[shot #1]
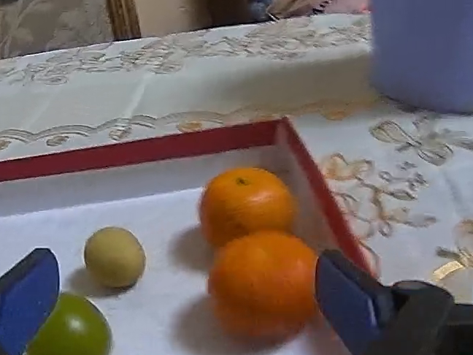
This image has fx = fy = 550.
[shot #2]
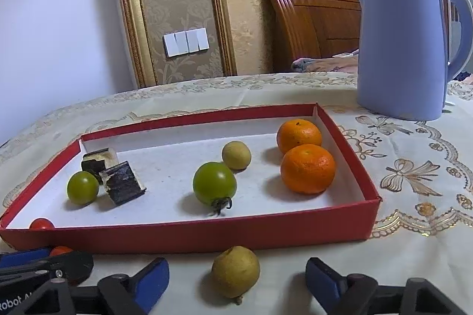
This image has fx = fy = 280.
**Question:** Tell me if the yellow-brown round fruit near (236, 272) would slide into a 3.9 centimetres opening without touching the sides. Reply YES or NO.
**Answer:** YES

